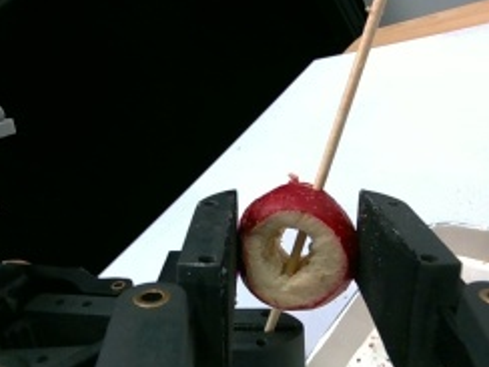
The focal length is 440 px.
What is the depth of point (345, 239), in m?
0.088
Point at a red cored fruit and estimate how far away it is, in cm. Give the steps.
Pixel: (297, 207)
Endpoints: (297, 179), (297, 309)
Size in pixels = 309 − 179 = 130 px
Physical size ≈ 2.7 cm
Depth = focal length × physical size / size in pixels = 440 × 2.7 / 130 = 9.1 cm
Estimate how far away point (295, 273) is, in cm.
8.9
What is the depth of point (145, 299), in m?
0.067
